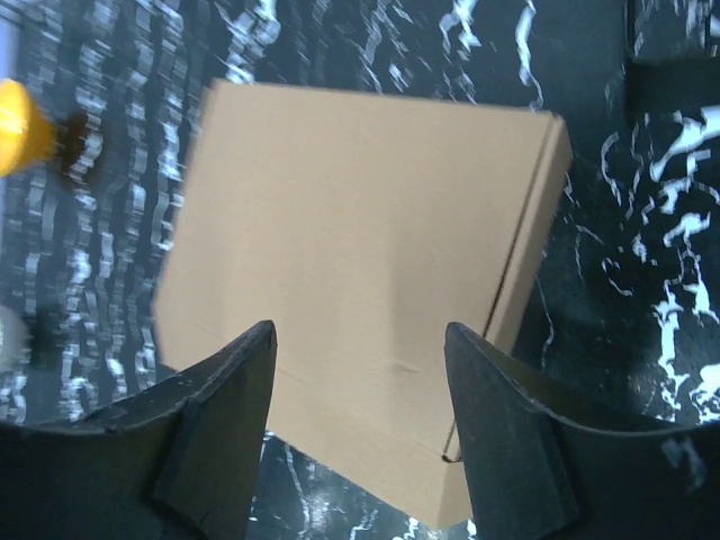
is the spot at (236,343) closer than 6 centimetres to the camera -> Nope.
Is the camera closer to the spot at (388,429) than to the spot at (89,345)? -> Yep.
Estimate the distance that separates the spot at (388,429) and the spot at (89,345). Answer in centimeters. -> 42.4 centimetres.
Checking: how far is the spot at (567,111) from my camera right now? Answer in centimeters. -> 26.7 centimetres.
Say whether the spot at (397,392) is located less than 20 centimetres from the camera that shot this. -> Nope.
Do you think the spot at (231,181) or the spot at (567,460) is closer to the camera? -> The spot at (567,460).
